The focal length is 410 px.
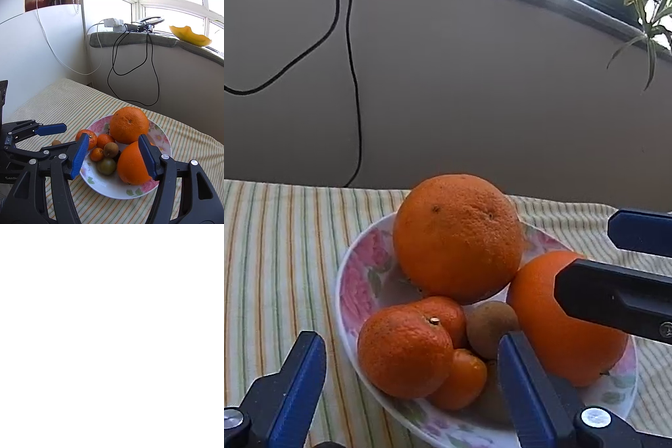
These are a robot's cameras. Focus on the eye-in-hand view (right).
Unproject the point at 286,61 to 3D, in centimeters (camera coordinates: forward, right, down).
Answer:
(39.1, -17.2, -17.9)

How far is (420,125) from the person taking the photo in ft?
1.641

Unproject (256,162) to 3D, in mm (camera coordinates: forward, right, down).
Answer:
(457, -234, -78)

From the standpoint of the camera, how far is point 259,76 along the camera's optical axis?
0.390 metres

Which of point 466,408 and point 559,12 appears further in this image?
point 559,12

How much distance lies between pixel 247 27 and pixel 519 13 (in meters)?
0.310

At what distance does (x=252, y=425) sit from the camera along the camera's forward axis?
0.070 metres

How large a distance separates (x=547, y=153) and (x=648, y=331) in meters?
0.513

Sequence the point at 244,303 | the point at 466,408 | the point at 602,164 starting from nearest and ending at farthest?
the point at 466,408 < the point at 244,303 < the point at 602,164

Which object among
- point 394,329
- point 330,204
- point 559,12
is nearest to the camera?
point 394,329

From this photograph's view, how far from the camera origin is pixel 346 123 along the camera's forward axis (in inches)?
18.39

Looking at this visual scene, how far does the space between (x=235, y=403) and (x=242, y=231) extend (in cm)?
11.7

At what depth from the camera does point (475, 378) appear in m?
0.167

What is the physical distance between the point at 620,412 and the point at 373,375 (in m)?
0.130

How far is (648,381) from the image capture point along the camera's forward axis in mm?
239

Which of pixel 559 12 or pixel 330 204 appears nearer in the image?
pixel 330 204

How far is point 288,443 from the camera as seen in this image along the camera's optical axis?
7.4 cm

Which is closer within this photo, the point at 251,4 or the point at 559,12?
the point at 251,4

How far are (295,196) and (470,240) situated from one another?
0.480ft

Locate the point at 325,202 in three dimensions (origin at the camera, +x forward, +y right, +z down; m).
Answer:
(0.281, -0.088, -0.016)

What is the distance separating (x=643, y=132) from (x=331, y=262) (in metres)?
0.581

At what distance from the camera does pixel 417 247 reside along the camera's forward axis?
0.199m

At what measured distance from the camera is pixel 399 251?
0.685ft
